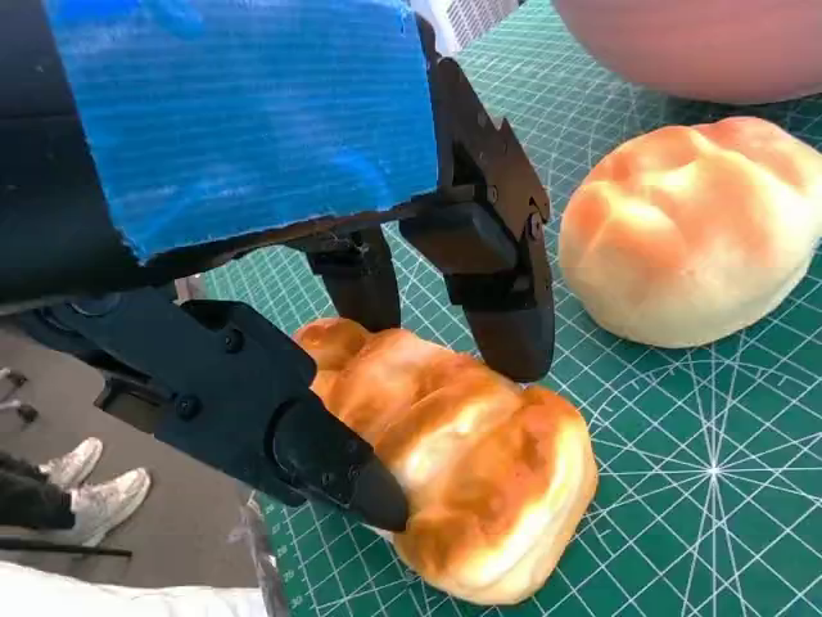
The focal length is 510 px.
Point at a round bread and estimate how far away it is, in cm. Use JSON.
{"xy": [689, 232], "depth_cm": 13.6}
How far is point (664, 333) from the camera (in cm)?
15.1
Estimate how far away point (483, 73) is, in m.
0.361
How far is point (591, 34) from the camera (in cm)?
20.0
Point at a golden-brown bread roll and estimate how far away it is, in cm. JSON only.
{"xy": [489, 456], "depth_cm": 12.1}
